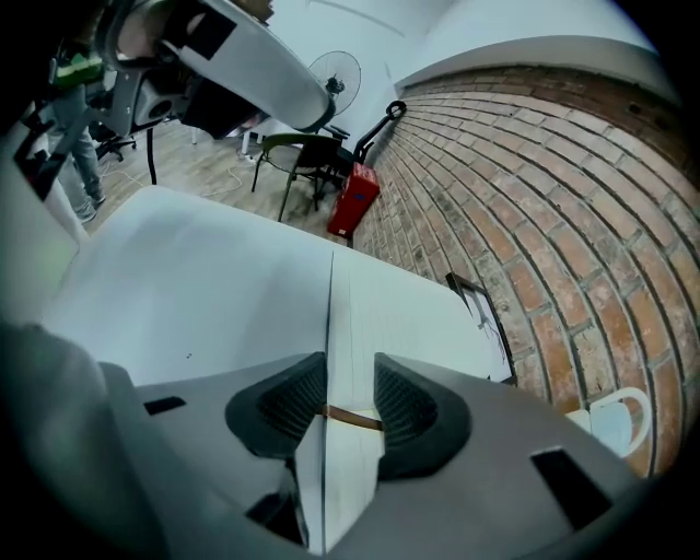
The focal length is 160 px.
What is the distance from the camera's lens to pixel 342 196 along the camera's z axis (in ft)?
3.796

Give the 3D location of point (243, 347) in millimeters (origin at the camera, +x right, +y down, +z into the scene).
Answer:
(-72, 47, 95)

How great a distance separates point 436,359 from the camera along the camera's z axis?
137 millimetres

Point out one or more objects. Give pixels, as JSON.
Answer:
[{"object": "thin brown band", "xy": [351, 416]}]

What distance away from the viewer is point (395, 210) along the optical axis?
804mm

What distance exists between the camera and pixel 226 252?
128mm

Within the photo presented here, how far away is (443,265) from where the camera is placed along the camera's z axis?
1.480 ft

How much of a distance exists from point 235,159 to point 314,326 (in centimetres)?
219.6

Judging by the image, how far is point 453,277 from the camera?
10.02 inches

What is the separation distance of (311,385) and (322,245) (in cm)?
13.6

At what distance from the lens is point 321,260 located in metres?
0.167

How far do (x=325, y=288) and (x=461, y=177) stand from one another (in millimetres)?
599

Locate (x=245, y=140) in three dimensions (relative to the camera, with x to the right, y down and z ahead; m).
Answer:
(-1.167, -1.510, 1.330)

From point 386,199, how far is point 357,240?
37.2cm

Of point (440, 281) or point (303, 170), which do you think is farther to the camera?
point (303, 170)

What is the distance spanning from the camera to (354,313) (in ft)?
0.465

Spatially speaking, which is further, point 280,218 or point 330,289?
point 280,218

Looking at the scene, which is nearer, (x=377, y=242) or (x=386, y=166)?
(x=377, y=242)
